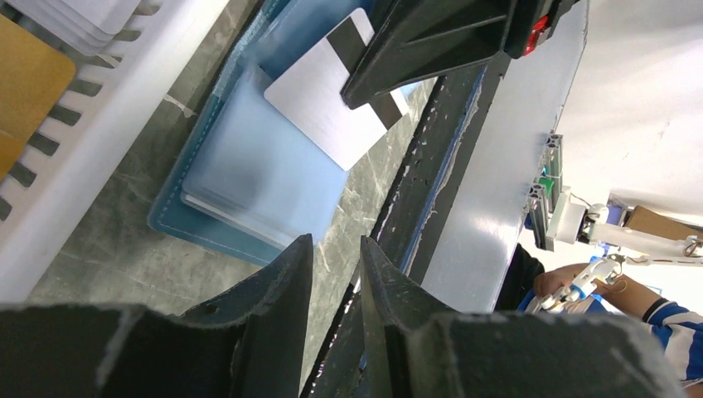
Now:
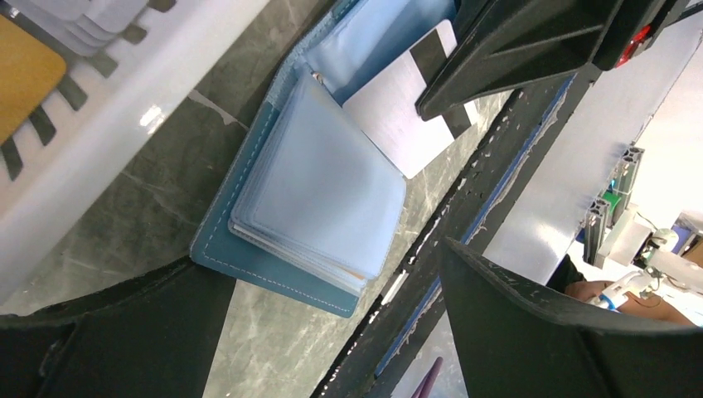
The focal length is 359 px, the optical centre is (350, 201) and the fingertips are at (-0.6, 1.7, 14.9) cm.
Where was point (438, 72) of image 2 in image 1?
[358, 60]
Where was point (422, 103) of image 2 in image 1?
[346, 91]
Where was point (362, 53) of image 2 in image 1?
[297, 44]
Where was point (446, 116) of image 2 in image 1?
[374, 105]
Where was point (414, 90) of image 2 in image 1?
[336, 79]
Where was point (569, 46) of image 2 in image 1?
[479, 36]
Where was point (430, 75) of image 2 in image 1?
[352, 64]
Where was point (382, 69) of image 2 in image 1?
[302, 56]
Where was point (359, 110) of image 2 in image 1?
[284, 100]
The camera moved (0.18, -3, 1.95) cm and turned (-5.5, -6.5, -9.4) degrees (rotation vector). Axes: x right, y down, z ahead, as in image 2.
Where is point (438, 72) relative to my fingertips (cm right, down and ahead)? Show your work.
In image 1: (358, 60)
Lens distortion: small
With the camera's turn undone = (358, 60) rotated by (5.5, 6.5, 9.4) degrees = (427, 23)
Shift in y = 23 - 72 = -49 px
Pixels from centre = 23 - 201 = -178 px
Depth = (focal length * move down - pixels from centre * move ahead) / shift = (359 * (-3) - (-178) * 1.95) / (-49) = (-1077 - (-347.1)) / (-49) = -729.9 / (-49) = 14.9 cm
Right of the camera = (x - centre x) * depth / focal length = (438 - 350) * 14.9 / 359 = 3.7 cm
Down from the camera = (y - centre y) * depth / focal length = (72 - 201) * 14.9 / 359 = -5.4 cm
Offset = (right, down, depth) - fingertips = (3.7, -5.4, 14.9) - (-0.6, 1.7, 14.9) = (4.3, -7.1, 0.0) cm
Would the fingertips close on that exact spot? no
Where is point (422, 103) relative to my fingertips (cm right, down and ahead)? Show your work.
In image 1: (346, 91)
Lens distortion: small
With the camera's turn undone = (346, 91) rotated by (5.5, 6.5, 9.4) degrees = (409, 55)
Shift in y = 55 - 103 = -48 px
Pixels from centre = 55 - 201 = -146 px
Depth = (focal length * move down - pixels from centre * move ahead) / shift = (359 * (-3) - (-146) * 1.95) / (-48) = (-1077 - (-284.7)) / (-48) = -792.3 / (-48) = 16.5 cm
Right of the camera = (x - centre x) * depth / focal length = (422 - 350) * 16.5 / 359 = 3.3 cm
Down from the camera = (y - centre y) * depth / focal length = (103 - 201) * 16.5 / 359 = -4.5 cm
Offset = (right, down, depth) - fingertips = (3.3, -4.5, 16.5) - (-0.6, 1.7, 14.9) = (3.9, -6.2, 1.6) cm
Would the fingertips close on that exact spot? no
